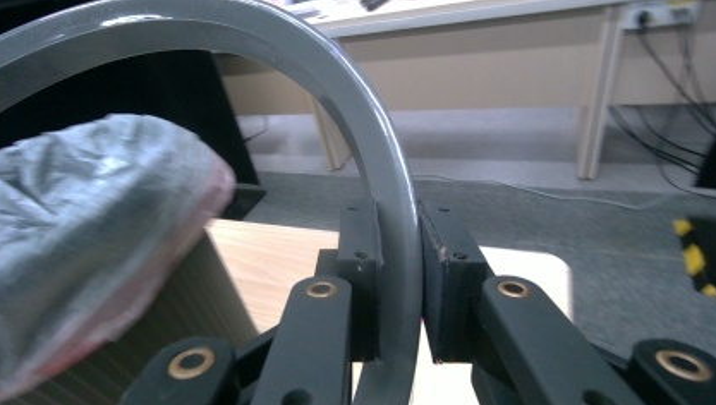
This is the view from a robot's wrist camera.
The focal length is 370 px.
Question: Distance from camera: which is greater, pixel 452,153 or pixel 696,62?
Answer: Pixel 452,153

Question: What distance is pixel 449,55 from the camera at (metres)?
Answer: 1.48 meters

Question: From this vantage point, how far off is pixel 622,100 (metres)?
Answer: 1.33 meters

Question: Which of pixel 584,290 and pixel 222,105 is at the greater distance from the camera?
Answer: Pixel 222,105

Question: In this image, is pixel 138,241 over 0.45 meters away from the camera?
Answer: No

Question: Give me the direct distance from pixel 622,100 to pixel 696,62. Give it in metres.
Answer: 0.21 meters

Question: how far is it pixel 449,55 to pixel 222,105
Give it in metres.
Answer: 0.94 meters

